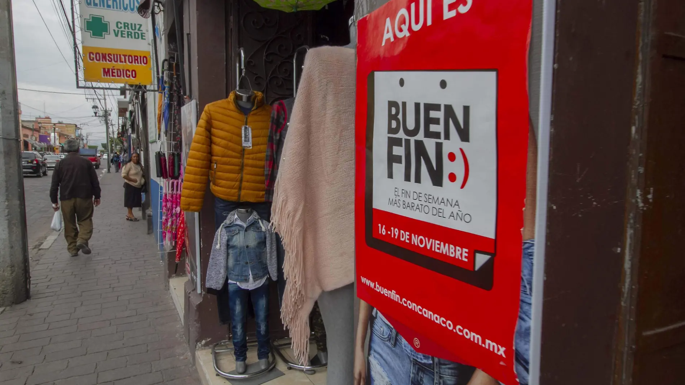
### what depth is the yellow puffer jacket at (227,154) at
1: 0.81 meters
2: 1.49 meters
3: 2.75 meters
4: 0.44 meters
3: 2.75 meters

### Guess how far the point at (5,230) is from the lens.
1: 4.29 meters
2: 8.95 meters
1: 4.29 meters

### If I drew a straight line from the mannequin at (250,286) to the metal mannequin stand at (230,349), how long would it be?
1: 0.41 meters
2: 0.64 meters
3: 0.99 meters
2: 0.64 meters

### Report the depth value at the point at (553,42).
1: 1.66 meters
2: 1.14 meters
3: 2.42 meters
2: 1.14 meters

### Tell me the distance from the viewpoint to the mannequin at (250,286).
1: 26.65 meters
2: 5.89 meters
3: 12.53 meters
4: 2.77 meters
4: 2.77 meters

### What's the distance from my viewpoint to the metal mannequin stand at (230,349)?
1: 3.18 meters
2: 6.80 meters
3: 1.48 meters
1: 3.18 meters

